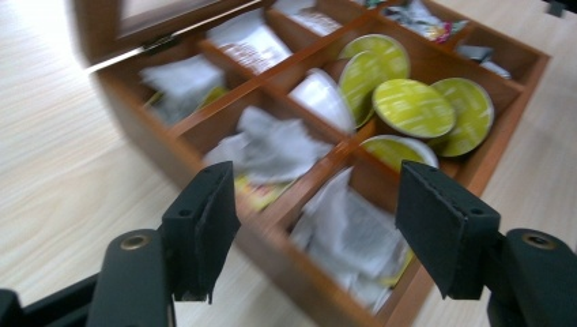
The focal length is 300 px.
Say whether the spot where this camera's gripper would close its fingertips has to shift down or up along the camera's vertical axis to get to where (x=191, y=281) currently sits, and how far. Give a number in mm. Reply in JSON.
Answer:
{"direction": "down", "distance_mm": 20}

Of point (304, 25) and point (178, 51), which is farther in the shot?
point (304, 25)

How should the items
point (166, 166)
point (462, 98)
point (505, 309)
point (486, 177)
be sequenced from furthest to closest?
point (462, 98), point (166, 166), point (486, 177), point (505, 309)

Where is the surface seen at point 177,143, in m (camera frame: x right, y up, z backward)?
(-0.052, 0.009, -0.138)

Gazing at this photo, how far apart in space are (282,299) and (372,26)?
212mm

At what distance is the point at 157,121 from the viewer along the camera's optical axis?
0.144 metres

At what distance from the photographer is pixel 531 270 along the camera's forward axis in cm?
4.9

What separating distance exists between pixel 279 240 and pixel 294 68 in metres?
0.115

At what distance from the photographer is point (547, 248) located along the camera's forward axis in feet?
0.176

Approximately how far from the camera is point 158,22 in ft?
0.546

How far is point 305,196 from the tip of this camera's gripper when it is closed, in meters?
0.021

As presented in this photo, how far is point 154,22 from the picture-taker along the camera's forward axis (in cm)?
16.4

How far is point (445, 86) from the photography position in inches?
8.06

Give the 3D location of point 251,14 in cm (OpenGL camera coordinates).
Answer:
(-2.8, 11.0, -21.7)

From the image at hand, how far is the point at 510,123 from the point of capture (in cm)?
17.5

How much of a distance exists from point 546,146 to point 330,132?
21.1 centimetres

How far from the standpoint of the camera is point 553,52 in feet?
1.122

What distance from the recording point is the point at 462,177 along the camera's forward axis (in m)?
0.177

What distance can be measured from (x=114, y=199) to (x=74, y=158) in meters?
0.043

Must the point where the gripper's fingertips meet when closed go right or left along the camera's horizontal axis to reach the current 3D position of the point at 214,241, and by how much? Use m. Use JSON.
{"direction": "left", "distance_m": 0.030}

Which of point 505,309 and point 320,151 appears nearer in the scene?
point 505,309

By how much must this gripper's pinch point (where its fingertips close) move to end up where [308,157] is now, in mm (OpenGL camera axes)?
(0, 11, -29)

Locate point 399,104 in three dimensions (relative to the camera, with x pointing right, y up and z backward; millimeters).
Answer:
(72, 39, -192)

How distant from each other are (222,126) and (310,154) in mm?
53

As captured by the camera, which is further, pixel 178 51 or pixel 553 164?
pixel 553 164

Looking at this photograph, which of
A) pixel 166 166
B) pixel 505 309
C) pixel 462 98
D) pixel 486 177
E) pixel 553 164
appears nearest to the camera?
pixel 505 309

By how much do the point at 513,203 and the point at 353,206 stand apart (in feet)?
0.470
